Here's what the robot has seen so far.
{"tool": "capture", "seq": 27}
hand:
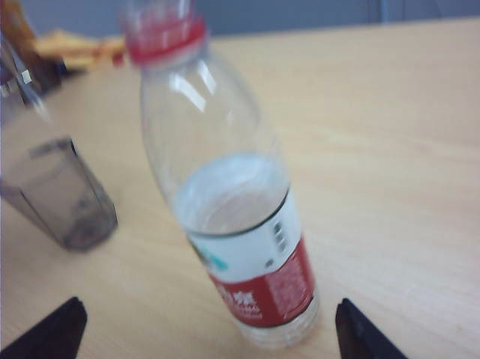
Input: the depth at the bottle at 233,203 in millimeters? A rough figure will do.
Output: 156 mm.
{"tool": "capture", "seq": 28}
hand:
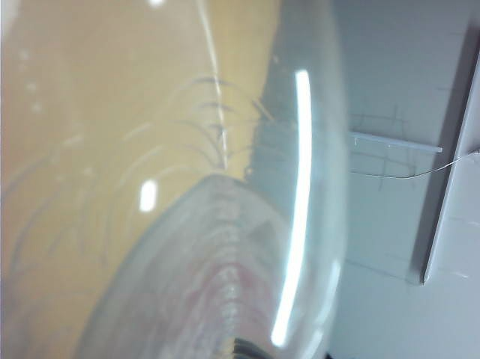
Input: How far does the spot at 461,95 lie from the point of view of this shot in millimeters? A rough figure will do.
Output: 811 mm.
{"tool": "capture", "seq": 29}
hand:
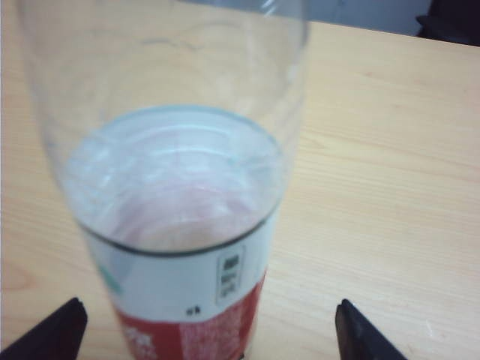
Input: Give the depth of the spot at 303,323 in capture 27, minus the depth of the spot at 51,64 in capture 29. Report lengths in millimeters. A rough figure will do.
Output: -186 mm.
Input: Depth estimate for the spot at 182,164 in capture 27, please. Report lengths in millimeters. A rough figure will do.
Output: 155 mm.
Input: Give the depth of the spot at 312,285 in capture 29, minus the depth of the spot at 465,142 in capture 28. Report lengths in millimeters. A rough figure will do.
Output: -588 mm.
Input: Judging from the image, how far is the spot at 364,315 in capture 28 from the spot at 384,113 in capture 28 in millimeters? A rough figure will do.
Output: 553 mm.
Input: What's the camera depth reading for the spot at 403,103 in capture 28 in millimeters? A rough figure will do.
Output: 868 mm.
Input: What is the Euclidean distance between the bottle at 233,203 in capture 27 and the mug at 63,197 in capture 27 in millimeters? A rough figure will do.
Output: 249 mm.
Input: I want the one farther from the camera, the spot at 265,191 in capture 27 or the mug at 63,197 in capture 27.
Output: The mug at 63,197 in capture 27.
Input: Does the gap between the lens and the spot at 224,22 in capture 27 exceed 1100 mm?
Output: Yes.
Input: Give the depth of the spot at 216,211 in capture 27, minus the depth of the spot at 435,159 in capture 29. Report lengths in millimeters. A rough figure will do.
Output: -176 mm.
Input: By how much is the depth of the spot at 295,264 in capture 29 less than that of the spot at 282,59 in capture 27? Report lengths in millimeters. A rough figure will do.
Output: 434 mm.
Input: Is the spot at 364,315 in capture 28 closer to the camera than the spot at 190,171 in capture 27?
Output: No.
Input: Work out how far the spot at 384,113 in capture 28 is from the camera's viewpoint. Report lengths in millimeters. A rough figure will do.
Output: 889 mm.
